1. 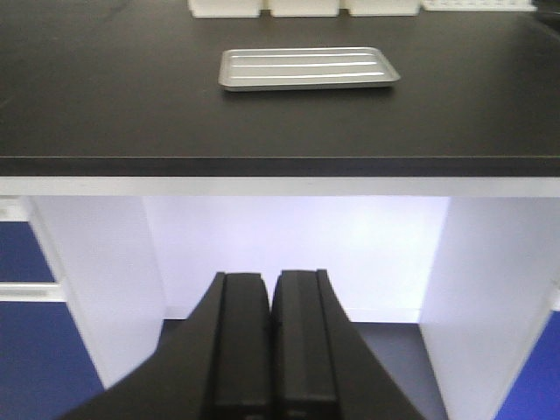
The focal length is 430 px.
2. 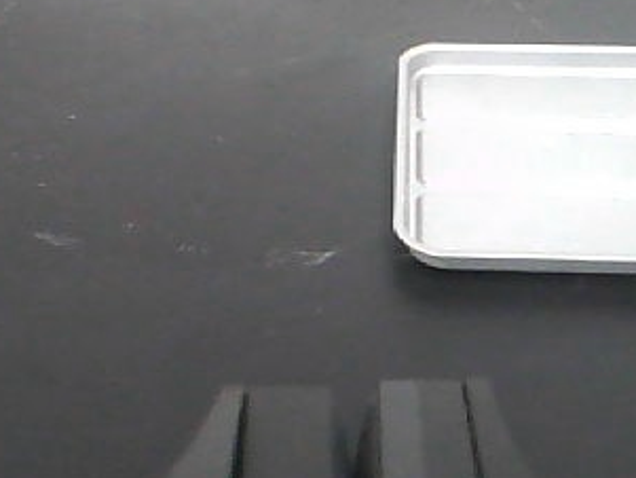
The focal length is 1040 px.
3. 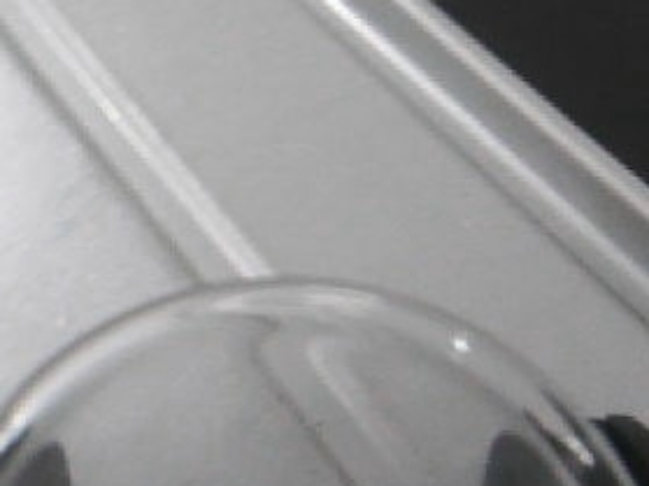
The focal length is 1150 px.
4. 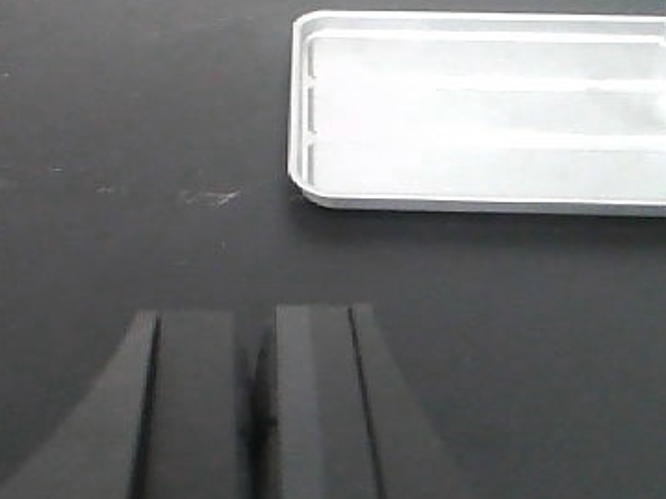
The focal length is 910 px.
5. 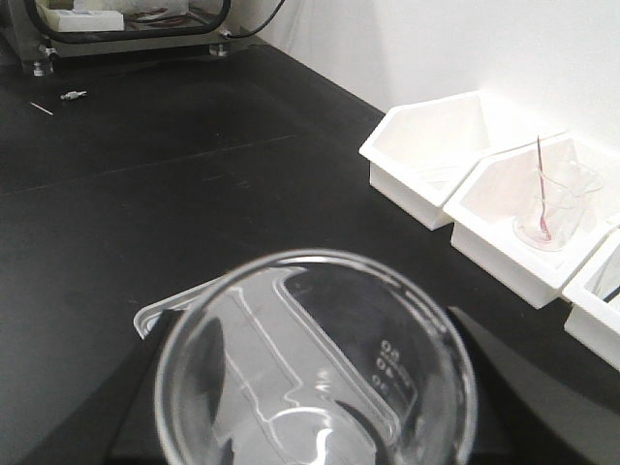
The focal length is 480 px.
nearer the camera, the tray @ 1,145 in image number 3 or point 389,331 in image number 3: Point 389,331 in image number 3
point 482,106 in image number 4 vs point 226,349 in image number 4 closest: Point 226,349 in image number 4
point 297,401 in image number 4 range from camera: 98 millimeters
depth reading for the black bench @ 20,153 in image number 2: 413 millimeters
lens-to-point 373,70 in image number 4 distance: 423 millimeters
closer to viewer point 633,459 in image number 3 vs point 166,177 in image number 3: Point 633,459 in image number 3
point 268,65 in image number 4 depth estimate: 429 millimeters
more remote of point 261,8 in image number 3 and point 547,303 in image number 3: Point 261,8 in image number 3
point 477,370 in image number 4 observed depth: 300 millimeters
